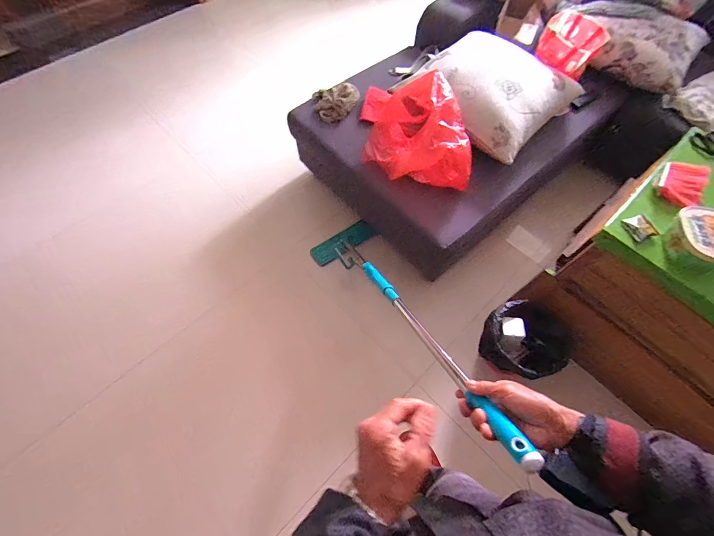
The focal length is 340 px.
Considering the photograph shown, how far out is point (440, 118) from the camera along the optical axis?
108.3 centimetres

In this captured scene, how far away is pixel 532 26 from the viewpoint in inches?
53.50

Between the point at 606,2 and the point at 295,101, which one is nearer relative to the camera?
the point at 606,2

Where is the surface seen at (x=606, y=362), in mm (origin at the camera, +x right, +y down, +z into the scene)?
(877, 331, 1183)

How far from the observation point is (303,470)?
144.8 centimetres

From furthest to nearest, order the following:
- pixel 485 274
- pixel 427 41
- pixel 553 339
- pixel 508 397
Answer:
pixel 485 274, pixel 427 41, pixel 553 339, pixel 508 397

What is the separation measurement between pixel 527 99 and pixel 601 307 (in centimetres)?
74.2

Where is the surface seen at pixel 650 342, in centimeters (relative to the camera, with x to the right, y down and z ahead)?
(87.9, 22.4, 100.8)

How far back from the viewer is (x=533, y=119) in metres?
1.196

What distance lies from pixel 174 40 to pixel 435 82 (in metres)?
1.899

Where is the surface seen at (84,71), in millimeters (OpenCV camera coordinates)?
(-1475, -1062, 1821)

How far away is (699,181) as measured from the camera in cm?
92.2

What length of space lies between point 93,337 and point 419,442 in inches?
104.51

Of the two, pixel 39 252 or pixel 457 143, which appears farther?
pixel 39 252

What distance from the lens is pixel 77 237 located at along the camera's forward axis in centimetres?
208.8

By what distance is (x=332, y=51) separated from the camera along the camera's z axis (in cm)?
189.1

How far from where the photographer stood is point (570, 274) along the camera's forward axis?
1092 millimetres

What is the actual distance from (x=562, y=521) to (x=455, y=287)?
64.92 inches

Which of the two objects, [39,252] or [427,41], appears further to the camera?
[39,252]

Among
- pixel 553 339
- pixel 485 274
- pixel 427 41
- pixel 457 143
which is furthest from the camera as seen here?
pixel 485 274

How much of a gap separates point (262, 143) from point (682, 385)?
220.8 cm

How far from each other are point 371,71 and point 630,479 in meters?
1.814

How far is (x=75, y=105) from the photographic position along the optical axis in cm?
186.6
